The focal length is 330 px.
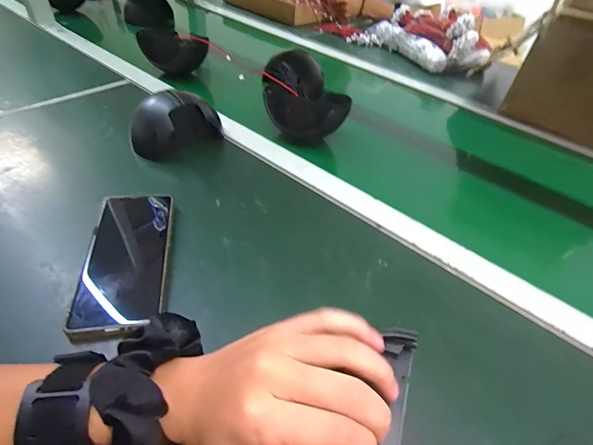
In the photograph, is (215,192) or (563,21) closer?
(215,192)

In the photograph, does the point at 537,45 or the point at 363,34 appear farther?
the point at 363,34

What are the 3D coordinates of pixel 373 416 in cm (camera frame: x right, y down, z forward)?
(3.8, 9.4, 16.2)

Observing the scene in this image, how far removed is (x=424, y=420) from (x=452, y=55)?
2.621 feet

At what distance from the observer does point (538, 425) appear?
261 millimetres

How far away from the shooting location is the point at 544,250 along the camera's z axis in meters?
0.742

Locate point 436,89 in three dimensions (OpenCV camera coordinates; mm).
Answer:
(343, -326, 819)

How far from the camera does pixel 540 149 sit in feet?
2.440

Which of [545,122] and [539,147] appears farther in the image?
[539,147]

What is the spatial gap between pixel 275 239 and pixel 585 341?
325 mm

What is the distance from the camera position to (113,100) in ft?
1.966

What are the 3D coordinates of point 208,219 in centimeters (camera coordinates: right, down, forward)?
(-10.1, -0.4, 38.6)

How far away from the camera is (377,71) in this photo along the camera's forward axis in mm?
864

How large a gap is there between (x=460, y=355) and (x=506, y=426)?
58 millimetres

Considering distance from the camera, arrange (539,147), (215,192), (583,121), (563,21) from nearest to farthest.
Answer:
(215,192) → (563,21) → (583,121) → (539,147)

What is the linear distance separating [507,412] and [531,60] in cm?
62.3

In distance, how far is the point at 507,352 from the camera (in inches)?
11.87

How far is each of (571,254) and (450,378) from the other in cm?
62.3

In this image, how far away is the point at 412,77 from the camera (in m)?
0.797

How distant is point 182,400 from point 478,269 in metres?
0.325

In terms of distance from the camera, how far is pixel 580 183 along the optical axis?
0.726 metres

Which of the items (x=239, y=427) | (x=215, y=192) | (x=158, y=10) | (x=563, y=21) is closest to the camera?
(x=239, y=427)

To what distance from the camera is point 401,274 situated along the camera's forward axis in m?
0.359
